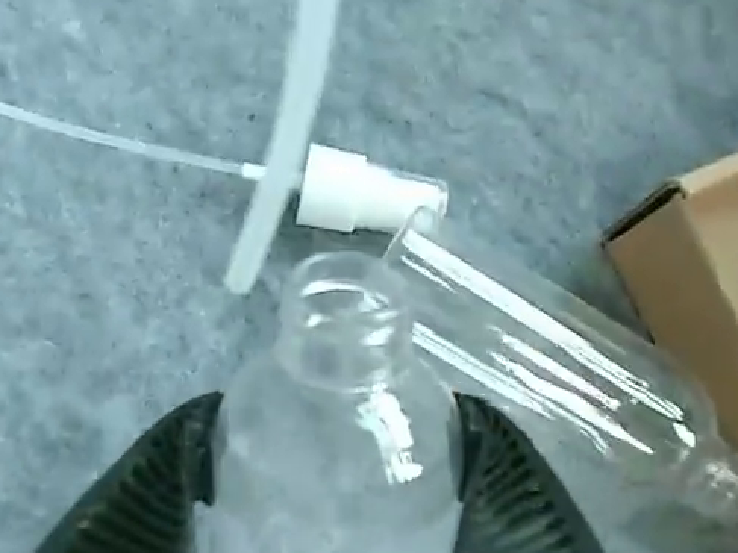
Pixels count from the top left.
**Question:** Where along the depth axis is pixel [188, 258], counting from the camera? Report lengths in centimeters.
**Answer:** 19.5

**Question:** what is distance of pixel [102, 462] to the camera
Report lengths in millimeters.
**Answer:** 177

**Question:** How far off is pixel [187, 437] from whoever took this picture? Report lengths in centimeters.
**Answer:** 11.1

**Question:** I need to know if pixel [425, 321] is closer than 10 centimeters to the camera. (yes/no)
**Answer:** No

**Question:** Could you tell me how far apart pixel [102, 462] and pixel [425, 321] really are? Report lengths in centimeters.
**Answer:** 9.4

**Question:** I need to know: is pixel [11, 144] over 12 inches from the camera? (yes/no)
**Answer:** No

